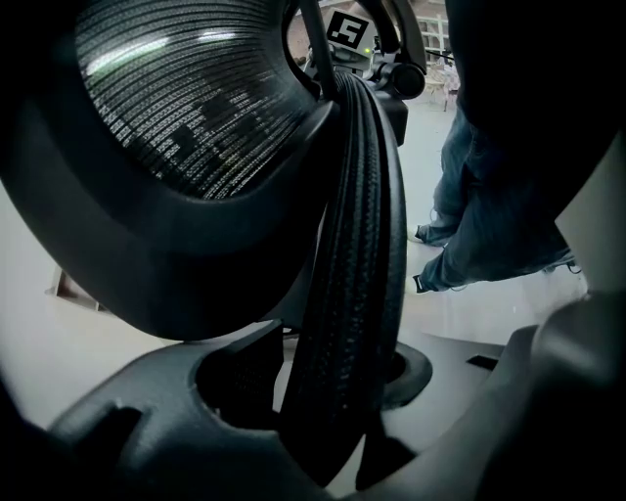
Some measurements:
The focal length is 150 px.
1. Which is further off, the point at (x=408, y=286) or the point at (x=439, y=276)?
the point at (x=408, y=286)
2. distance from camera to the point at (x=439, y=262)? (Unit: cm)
62.8 cm
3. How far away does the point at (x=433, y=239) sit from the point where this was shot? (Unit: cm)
85.3 cm
